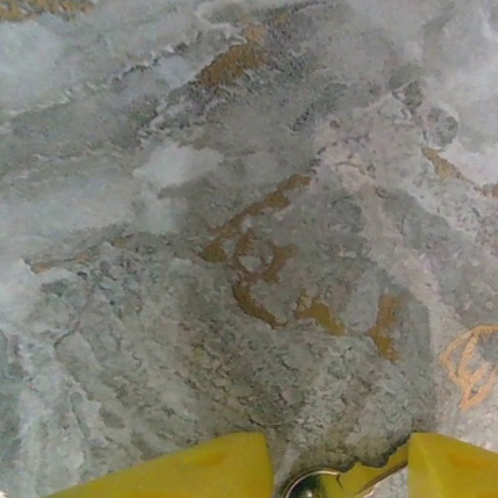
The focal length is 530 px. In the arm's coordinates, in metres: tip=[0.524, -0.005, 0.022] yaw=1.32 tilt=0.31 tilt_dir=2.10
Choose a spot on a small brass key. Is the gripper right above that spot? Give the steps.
Small brass key: pixel (362, 472)
Spot straight below the gripper: (330, 454)
Gap right in the picture: about 0.005 m
Gap up in the picture: about -0.005 m
Picture right, in the arm's axes = (cos(yaw), sin(yaw)) = (cos(1.32), sin(1.32)) = (0.248, 0.969)
Picture up, in the arm's axes = (-sin(yaw), cos(yaw)) = (-0.969, 0.248)
Move = gap right * picture right + gap up * picture up = 0.005 * (0.248, 0.969) + (-0.005) * (-0.969, 0.248) = (0.006, 0.004) m
Goal = tip + move = (0.524, -0.005) + (0.006, 0.004) = (0.530, -0.001) m
Distance to move = sqrt(0.006^2 + 0.004^2) = 0.007 m
Lined up (within 0.02 m)? 0.007 < 0.02, so yes
